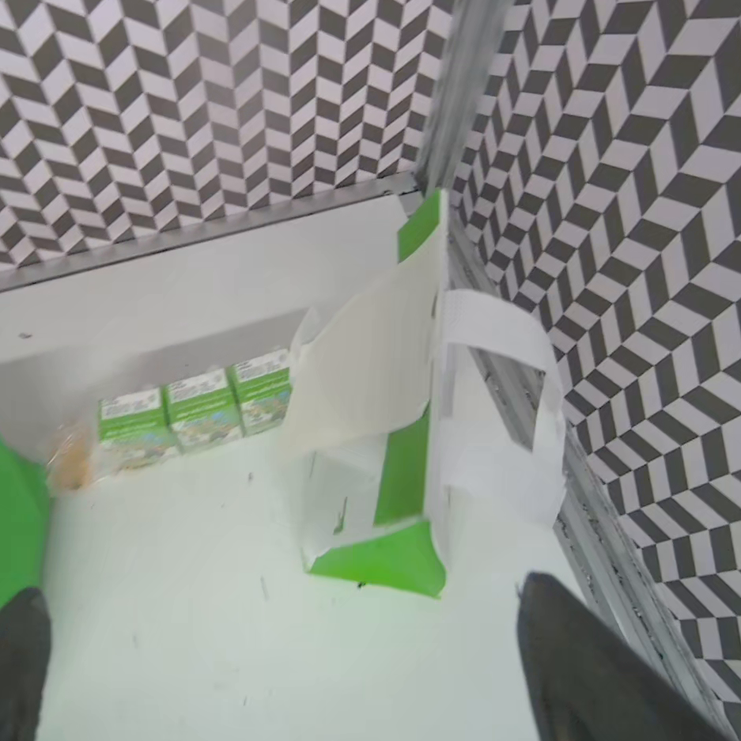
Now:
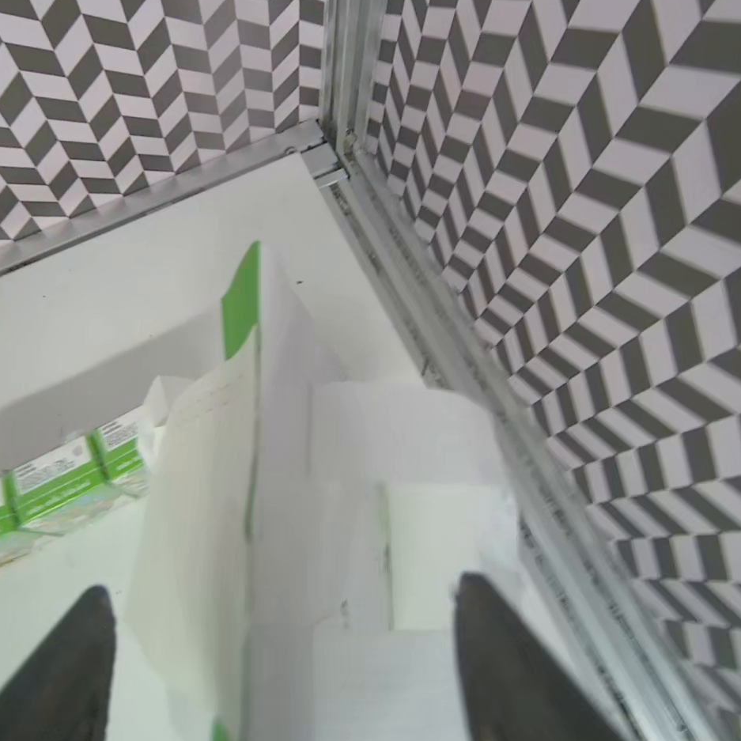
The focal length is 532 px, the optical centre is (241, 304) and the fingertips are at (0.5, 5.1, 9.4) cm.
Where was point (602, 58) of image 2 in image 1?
[654, 137]
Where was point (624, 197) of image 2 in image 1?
[664, 240]
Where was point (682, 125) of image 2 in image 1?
[709, 186]
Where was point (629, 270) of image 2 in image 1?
[666, 299]
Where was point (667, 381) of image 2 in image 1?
[691, 391]
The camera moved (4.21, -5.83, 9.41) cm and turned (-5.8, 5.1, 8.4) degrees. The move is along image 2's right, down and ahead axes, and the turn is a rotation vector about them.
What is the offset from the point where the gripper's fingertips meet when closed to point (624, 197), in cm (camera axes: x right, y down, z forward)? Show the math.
In image 1: (664, 240)
Lens distortion: small
Without the rotation = (664, 240) rotated by (5.8, -5.1, -8.4) degrees = (583, 135)
Parallax in y = 135 - 197 = -62 px
Pixels from centre = 135 - 304 = -169 px
Depth = (focal length × move down - pixels from centre × move ahead) / parallax = (532 × (-5.83) - (-169) × 9.41) / (-62) = (-3101.56 - (-1590.29)) / (-62) = -1511.27 / (-62) = 24.4 cm
Right of the camera ≈ 17.5 cm
Down from the camera ≈ -4.6 cm
From the fingertips = (right, down, depth) - fingertips = (17.5, -4.6, 24.4) - (0.5, 5.1, 9.4) = (17.0, -9.7, 15.0) cm
Would closing now pinch that exact spot? no
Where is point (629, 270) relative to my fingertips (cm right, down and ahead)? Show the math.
In image 1: (666, 299)
Lens distortion: small
Without the rotation = (666, 299) rotated by (5.8, -5.1, -8.4) degrees = (589, 191)
Parallax in y = 191 - 270 = -79 px
Pixels from centre = 191 - 304 = -113 px
Depth = (focal length × move down - pixels from centre × move ahead) / parallax = (532 × (-5.83) - (-113) × 9.41) / (-79) = (-3101.56 - (-1063.33)) / (-79) = -2038.23 / (-79) = 25.8 cm
Right of the camera = (x - centre x) × depth / focal length = (629 - 241) × 25.8 / 532 = 18.8 cm
Down from the camera = (y - centre y) × depth / focal length = (270 - 304) × 25.8 / 532 = -1.6 cm
From the fingertips = (right, down, depth) - fingertips = (18.8, -1.6, 25.8) - (0.5, 5.1, 9.4) = (18.3, -6.7, 16.4) cm
Would closing now pinch that exact spot? no
